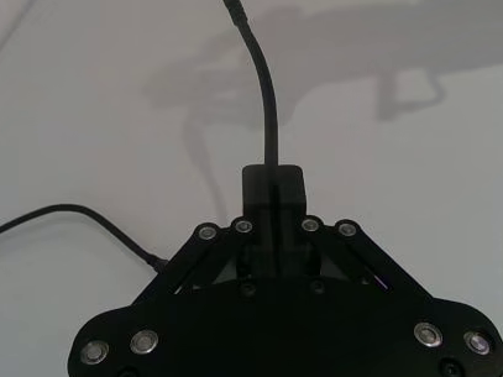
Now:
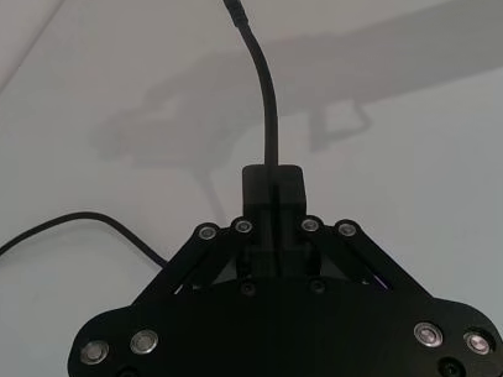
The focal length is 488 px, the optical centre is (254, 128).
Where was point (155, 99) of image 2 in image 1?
[140, 89]
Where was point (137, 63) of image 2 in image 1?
[123, 52]
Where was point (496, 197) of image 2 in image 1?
[484, 193]
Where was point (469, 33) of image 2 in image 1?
[460, 26]
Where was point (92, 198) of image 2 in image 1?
[75, 190]
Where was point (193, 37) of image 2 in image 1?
[180, 26]
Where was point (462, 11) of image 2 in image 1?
[454, 4]
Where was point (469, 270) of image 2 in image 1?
[455, 267]
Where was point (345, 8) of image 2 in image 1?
out of view
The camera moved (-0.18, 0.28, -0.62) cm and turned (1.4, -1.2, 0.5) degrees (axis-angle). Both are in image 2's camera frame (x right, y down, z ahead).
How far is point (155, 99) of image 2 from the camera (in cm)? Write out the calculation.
In image 1: (140, 89)
Lens distortion: small
With the camera's turn undone = (140, 89) rotated by (-1.4, 1.2, -0.5) degrees = (151, 102)
Shift in x = 151 − 155 = -4 px, too small to triangulate
Estimated depth ≈ 39.2 cm
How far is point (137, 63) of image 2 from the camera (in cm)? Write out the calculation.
In image 1: (123, 52)
Lens distortion: small
With the camera's turn undone = (123, 52) rotated by (-1.4, 1.2, -0.5) degrees = (134, 66)
Shift in x = 134 − 137 = -3 px, too small to triangulate
Estimated depth ≈ 42.9 cm
